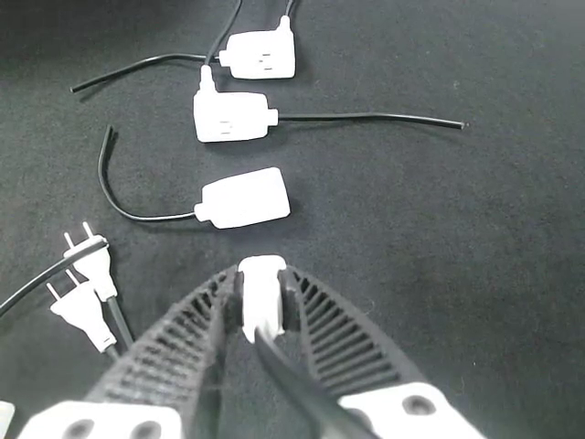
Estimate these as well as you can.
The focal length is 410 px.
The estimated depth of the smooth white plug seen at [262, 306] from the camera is 12.3 cm.
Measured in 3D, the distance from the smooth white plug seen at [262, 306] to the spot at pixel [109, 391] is 4.8 cm.
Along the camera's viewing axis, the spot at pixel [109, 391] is 8.5 cm out.
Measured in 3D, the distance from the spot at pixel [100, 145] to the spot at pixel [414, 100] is 22.1 cm.
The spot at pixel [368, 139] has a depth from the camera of 27.6 cm.
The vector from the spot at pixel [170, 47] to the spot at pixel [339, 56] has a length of 13.3 cm.
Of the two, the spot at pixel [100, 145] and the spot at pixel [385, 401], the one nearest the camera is the spot at pixel [385, 401].
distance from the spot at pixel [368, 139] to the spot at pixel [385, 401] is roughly 21.7 cm
